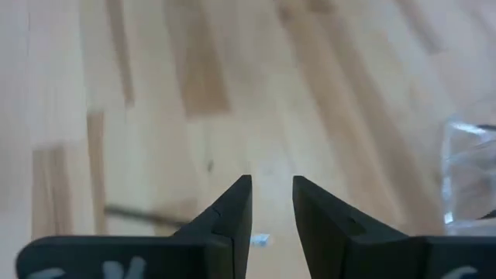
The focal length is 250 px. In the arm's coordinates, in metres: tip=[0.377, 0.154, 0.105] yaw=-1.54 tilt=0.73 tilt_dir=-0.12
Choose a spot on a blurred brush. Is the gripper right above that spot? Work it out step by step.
Blurred brush: at (147, 216)
Spot straight below the gripper: (243, 208)
Offset right in the picture ~ -0.076 m
Offset up in the picture ~ -0.008 m
Picture right, in the arm's axes = (cos(yaw), sin(yaw)) = (cos(-1.54), sin(-1.54)) = (0.031, -1.000)
Picture up, in the arm's axes = (-sin(yaw), cos(yaw)) = (1.000, 0.031)
Move = offset right * picture right + offset up * picture up = -0.076 * (0.031, -1.000) + (-0.008) * (1.000, 0.031) = (-0.010, 0.076) m
New position = tip + move = (0.377, 0.154) + (-0.010, 0.076) = (0.367, 0.230) m
Length of the move = sqrt((-0.010)**2 + 0.076**2) = 0.077 m
Lined up (within 0.02 m)? 0.077 >= 0.02, so no
